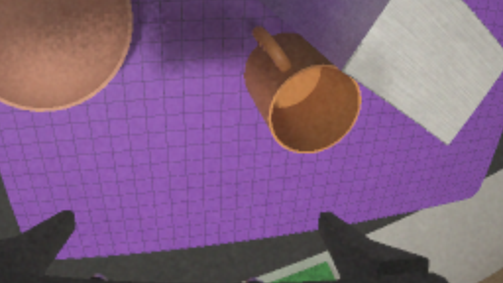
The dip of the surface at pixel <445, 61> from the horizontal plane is 0°.
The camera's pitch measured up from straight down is 36°.
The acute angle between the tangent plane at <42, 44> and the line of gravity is 90°.
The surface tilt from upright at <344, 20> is 0°.
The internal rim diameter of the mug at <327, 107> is 7 cm.
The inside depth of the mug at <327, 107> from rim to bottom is 7 cm.
